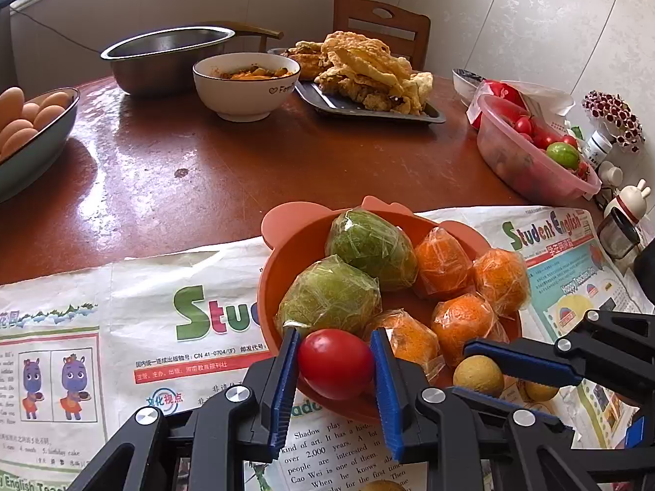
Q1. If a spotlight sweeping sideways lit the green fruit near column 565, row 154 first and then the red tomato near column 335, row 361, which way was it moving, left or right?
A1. Left.

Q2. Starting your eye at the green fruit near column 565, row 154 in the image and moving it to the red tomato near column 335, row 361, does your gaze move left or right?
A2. Left.

